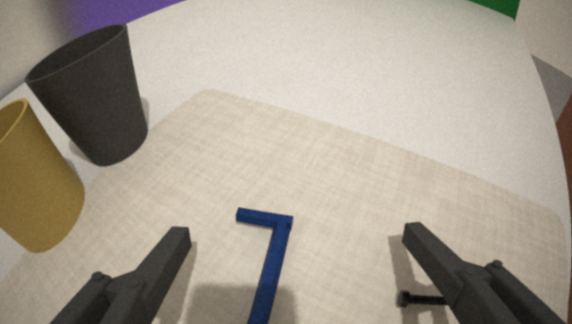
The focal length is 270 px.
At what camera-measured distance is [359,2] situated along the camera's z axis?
0.50 metres

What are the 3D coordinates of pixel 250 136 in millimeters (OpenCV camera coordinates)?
(-27, -19, 200)

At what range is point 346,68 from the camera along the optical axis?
0.27 m

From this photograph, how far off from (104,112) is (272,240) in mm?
138

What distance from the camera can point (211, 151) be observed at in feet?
0.62

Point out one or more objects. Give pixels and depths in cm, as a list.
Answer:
- hex key (267,278): 11.8 cm
- mug (20,178): 9.9 cm
- cup (94,94): 13.6 cm
- bolt (418,299): 10.7 cm

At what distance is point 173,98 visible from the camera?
9.64 inches

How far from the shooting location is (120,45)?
14.0 cm

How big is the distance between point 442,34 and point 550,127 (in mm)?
251

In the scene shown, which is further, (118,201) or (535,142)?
(535,142)

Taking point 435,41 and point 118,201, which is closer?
point 118,201

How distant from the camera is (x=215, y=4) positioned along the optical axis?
0.53m

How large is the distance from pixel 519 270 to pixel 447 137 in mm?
121

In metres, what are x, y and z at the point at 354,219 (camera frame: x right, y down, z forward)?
(0.039, 0.033, 0.148)

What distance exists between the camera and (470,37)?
1.256 ft

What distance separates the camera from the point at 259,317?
105mm

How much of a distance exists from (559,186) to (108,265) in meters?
0.35
